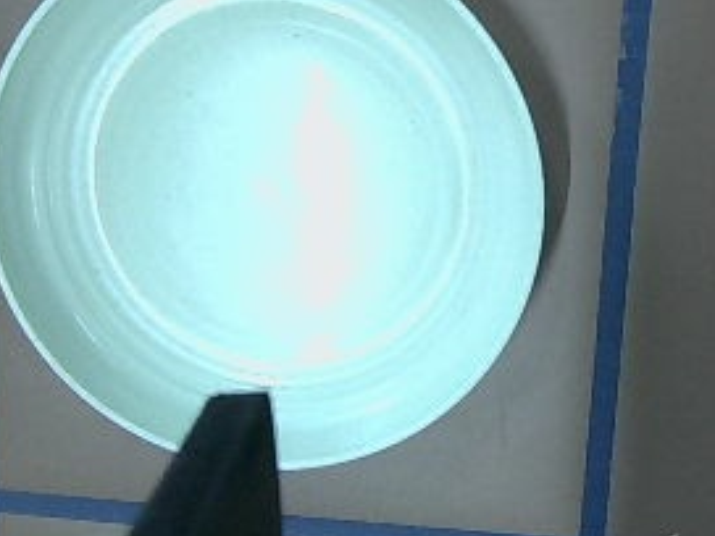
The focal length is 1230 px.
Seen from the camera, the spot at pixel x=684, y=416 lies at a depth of 45cm.
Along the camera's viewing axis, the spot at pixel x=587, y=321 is 45cm out.
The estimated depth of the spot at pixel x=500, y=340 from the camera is 43cm.
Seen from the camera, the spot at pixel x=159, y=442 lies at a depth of 47cm.
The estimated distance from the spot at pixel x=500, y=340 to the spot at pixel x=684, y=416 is 8cm.
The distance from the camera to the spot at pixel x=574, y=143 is 43cm.
